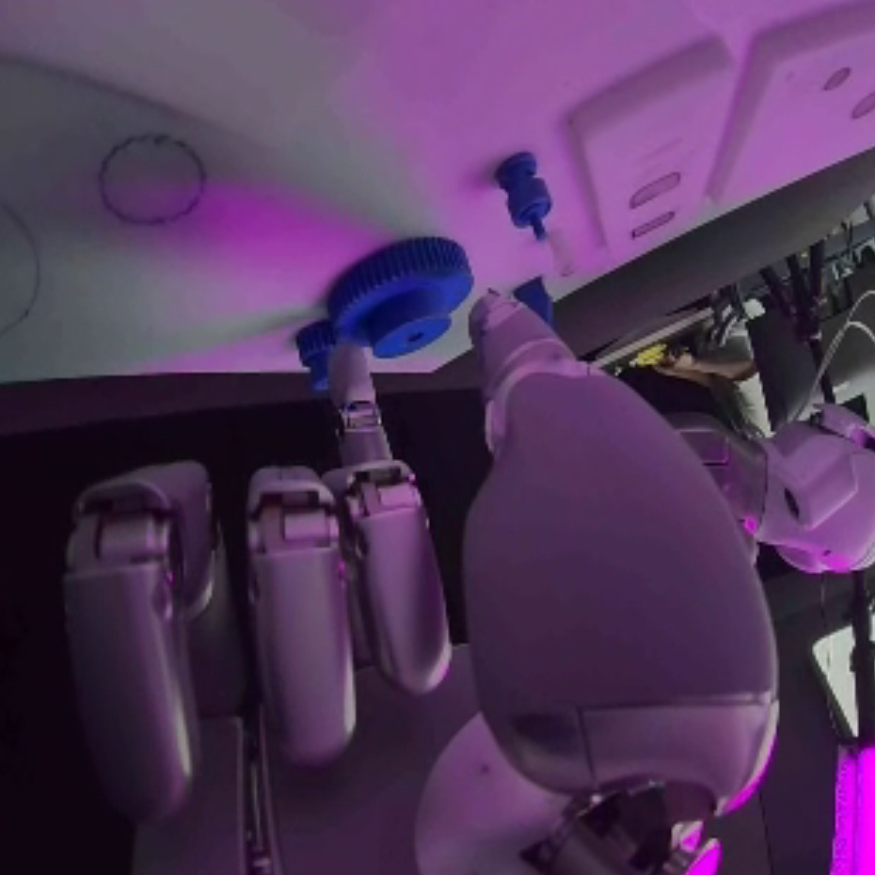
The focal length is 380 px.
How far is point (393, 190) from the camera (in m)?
0.101
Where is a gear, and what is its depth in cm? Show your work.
Position in the image: (399, 294)
Endpoints: (335, 332), (466, 267)
Apparent span = sqrt((466 - 335)**2 + (332 - 267)**2) = 146 px
Real span ~ 5.5 cm
Depth = focal length * real span / apparent span = 380 * 5.5 / 146 = 14.3 cm
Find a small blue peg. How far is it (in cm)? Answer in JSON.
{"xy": [529, 184], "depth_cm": 10.6}
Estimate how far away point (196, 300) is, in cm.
10.4
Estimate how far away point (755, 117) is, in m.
0.093
